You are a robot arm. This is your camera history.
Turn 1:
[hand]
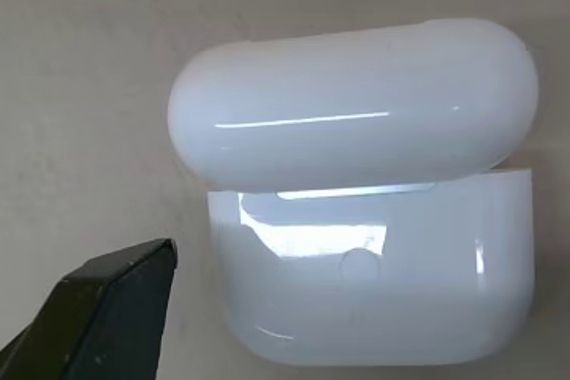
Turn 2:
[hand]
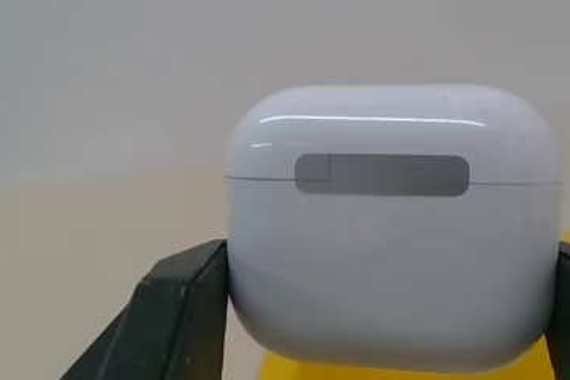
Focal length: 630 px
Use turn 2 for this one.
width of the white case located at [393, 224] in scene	1.9 in
